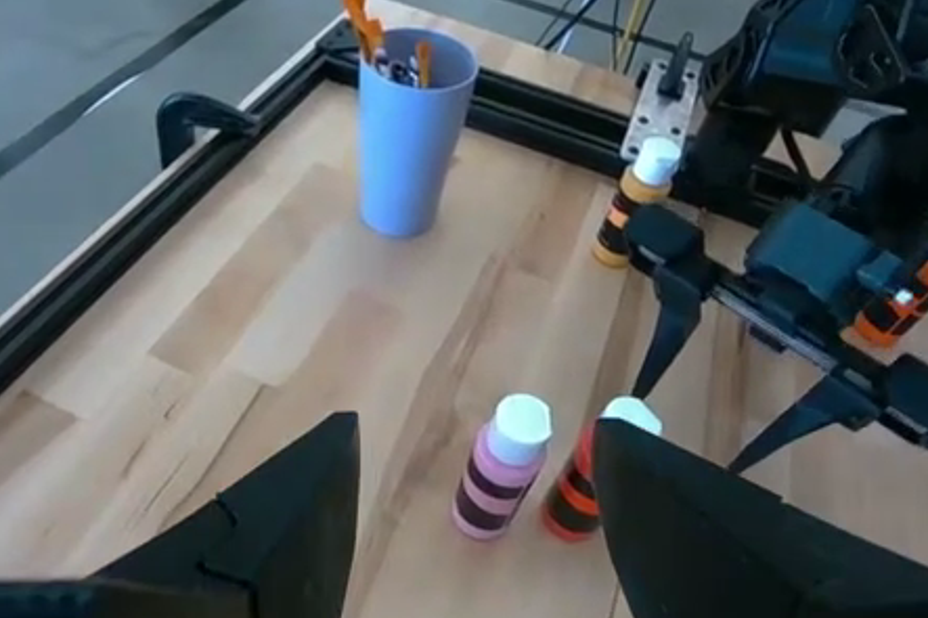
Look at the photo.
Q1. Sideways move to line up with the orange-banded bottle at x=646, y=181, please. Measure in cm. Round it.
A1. 15 cm to the right or so.

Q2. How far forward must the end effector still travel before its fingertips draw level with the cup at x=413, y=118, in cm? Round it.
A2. The cup at x=413, y=118: 35 cm.

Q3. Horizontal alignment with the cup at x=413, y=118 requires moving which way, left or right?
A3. The cup at x=413, y=118? left.

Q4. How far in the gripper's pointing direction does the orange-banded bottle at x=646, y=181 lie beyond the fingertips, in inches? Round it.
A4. 15 in along the approach axis.

